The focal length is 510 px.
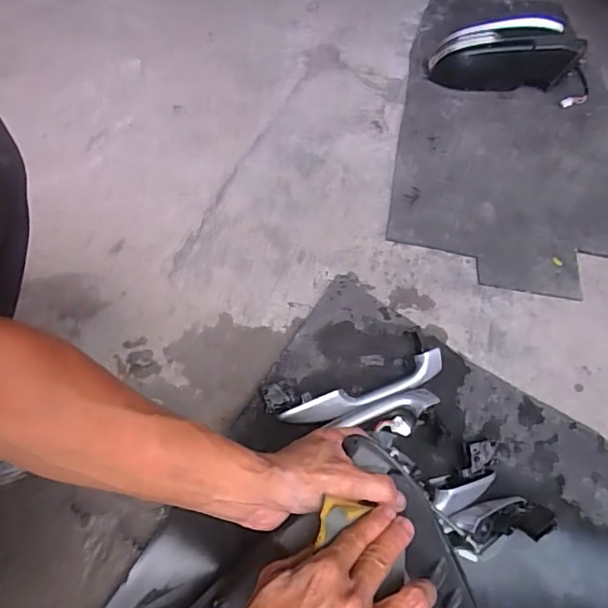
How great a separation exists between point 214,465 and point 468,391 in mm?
377

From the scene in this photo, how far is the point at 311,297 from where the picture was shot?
0.725 metres

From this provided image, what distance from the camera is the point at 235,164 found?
3.044ft

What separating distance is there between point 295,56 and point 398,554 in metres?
1.203

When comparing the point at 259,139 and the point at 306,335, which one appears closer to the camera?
the point at 306,335

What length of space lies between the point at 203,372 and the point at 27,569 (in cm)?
25.5

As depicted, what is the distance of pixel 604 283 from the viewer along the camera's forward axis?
776 millimetres

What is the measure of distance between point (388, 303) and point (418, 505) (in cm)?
34.4

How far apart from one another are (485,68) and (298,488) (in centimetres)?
107.1

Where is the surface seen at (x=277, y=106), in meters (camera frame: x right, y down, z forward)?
(-0.056, -0.425, 1.082)

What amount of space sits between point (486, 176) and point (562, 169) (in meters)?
0.161

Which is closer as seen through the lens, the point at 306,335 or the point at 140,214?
the point at 306,335

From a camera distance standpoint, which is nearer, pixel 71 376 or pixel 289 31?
pixel 71 376

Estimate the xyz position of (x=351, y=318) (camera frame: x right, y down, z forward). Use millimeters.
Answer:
(66, 20, 693)

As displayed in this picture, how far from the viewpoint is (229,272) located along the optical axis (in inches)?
29.57

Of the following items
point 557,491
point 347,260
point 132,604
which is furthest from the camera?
point 347,260

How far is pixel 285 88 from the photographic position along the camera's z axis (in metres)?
1.132

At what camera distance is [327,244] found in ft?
2.605

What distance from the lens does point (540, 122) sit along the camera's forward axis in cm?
105.7

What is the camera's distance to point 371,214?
0.832 m

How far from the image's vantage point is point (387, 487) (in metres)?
0.397

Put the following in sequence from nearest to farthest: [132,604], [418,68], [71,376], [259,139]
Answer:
1. [71,376]
2. [132,604]
3. [259,139]
4. [418,68]

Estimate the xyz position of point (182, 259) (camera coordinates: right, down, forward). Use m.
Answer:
(-0.182, -0.068, 0.767)
